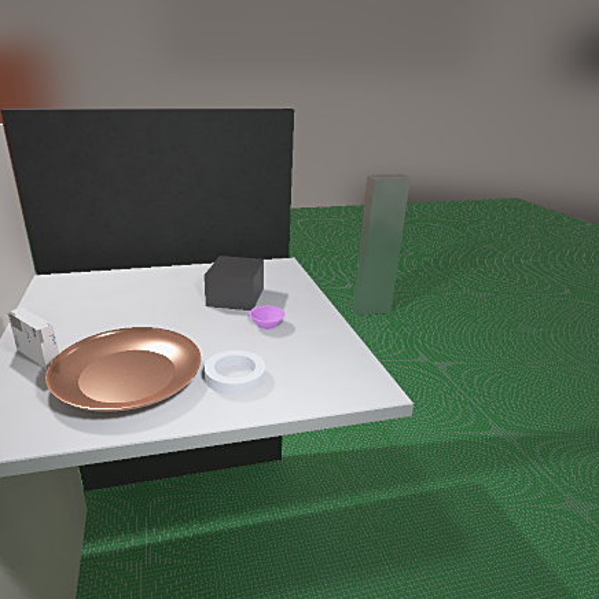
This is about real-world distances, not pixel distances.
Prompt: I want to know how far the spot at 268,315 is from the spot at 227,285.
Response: 4.8 inches

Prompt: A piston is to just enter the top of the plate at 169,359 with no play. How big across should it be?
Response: 10.6 inches

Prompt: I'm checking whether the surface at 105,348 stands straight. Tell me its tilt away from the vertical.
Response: 72°

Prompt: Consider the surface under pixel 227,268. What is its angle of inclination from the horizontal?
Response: 0°

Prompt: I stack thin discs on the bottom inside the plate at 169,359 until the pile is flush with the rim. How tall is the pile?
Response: 1.0 inches

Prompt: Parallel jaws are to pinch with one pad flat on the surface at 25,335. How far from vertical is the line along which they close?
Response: 90°

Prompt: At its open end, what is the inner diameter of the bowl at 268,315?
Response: 2.8 inches

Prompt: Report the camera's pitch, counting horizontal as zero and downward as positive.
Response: 25°

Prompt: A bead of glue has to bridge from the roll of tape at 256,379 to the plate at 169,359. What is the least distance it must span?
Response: 0.3 inches

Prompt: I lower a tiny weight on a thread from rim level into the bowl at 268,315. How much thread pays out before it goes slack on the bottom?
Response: 1.0 inches

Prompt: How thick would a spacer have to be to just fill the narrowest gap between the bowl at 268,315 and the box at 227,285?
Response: 1.4 inches

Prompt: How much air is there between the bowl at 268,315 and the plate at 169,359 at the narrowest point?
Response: 6.0 inches

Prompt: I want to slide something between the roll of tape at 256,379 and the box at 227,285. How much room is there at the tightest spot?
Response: 8.6 inches

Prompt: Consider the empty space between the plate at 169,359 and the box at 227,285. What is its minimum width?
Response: 7.0 inches

